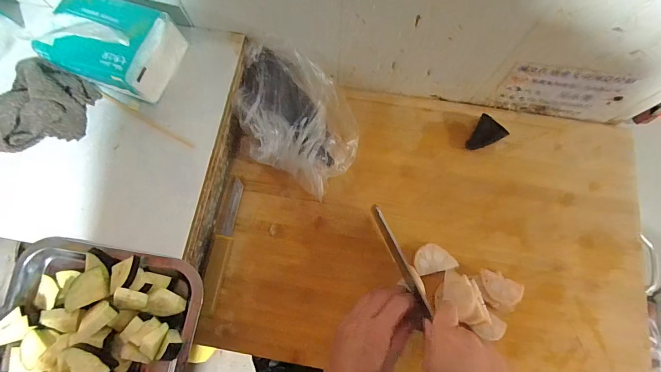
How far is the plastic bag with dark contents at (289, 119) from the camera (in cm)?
44.0
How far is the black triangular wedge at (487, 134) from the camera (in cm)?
45.7
